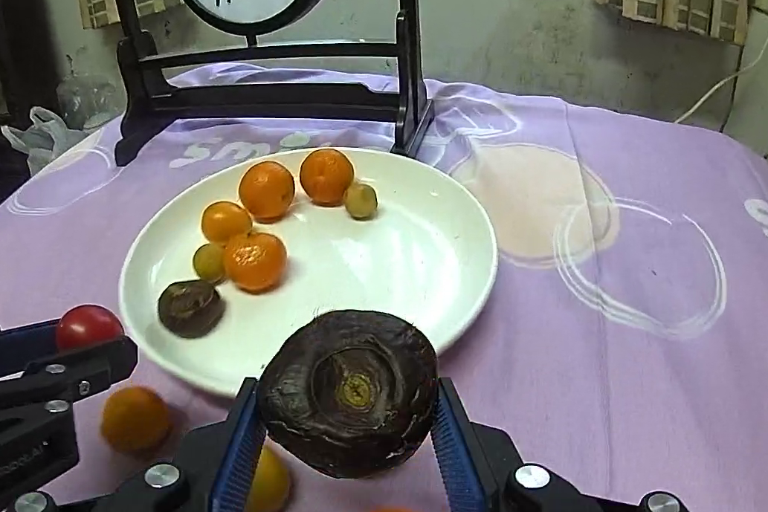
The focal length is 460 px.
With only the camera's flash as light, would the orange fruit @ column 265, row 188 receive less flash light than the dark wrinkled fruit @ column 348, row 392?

Yes

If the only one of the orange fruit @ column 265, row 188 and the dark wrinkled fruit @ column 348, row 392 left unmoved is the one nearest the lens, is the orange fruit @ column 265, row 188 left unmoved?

No

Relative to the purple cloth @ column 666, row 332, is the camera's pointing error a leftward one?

Yes

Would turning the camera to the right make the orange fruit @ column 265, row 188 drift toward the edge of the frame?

Yes

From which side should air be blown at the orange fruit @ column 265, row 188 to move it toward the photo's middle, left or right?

Left

